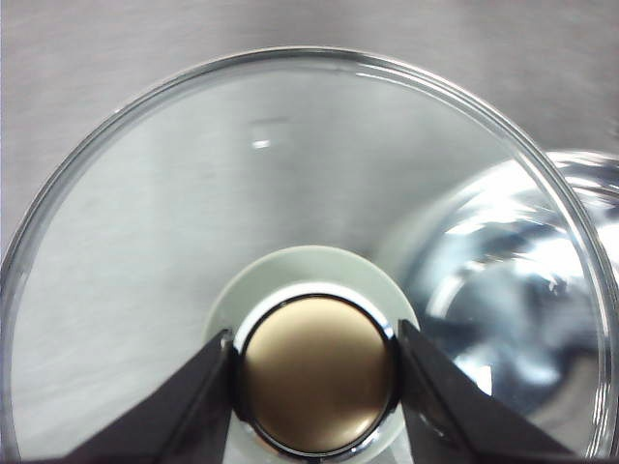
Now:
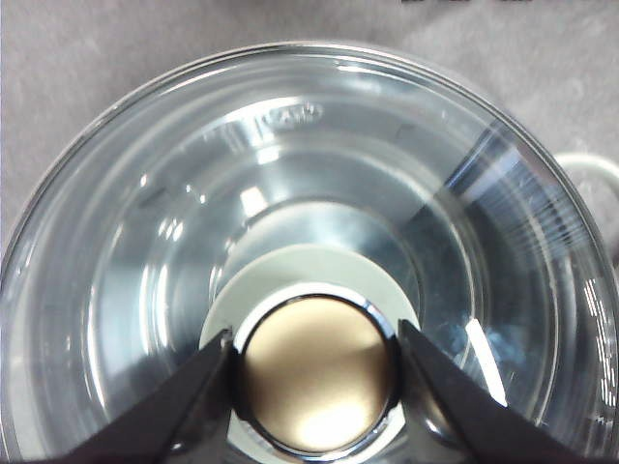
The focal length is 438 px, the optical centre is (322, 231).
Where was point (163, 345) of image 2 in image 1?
hidden
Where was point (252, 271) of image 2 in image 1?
moved
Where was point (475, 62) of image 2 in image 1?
out of view
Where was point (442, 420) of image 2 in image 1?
on the gripper
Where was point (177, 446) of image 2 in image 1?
on the gripper
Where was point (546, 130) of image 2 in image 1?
out of view
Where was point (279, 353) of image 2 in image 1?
moved
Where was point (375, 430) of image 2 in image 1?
moved
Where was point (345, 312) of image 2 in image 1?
moved
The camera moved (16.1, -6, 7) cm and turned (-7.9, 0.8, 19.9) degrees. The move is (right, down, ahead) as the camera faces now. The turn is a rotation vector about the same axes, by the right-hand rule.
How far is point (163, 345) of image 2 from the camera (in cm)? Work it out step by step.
Same point in image 1: hidden, so can't triangulate
Estimated depth ~ 24.4 cm
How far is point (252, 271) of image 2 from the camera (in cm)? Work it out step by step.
Same point in image 1: it moved, so can't triangulate
Estimated depth ~ 13.2 cm
